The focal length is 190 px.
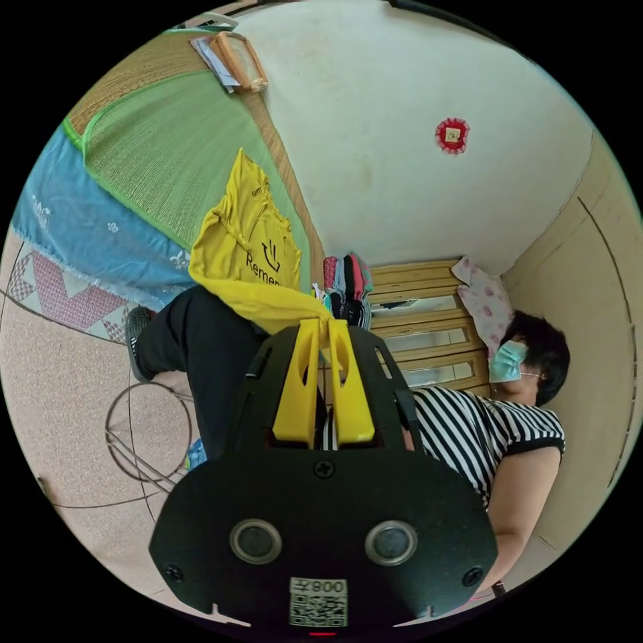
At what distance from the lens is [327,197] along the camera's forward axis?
110.9cm

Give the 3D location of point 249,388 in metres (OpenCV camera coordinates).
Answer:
(-0.034, 0.027, 0.076)

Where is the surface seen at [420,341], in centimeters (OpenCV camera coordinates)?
(91.9, 14.8, 168.4)

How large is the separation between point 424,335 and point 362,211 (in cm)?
126.1

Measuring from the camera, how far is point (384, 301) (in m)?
1.83

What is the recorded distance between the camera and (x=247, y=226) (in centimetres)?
42.0

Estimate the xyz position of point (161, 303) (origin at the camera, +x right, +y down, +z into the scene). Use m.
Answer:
(-0.433, -0.060, 0.380)

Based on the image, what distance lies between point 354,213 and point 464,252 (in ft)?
4.67

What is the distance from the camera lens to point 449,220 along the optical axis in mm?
1269

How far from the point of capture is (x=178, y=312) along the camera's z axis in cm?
28.3

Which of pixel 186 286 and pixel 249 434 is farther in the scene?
pixel 186 286

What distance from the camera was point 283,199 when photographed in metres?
0.73

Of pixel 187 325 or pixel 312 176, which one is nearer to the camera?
pixel 187 325

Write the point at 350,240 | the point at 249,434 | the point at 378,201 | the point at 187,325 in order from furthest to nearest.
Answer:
the point at 350,240, the point at 378,201, the point at 187,325, the point at 249,434

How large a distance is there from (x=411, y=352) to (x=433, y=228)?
1.17m

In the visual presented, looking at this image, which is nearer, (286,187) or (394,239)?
(286,187)

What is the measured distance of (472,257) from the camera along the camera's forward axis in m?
1.77

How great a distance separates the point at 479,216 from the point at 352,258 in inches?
49.78

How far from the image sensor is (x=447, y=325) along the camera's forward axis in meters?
1.66

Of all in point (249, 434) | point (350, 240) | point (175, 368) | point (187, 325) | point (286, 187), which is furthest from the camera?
point (350, 240)

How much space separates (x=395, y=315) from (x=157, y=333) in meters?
1.82

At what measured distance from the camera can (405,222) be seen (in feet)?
4.43

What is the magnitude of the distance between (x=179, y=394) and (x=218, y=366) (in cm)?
58.8
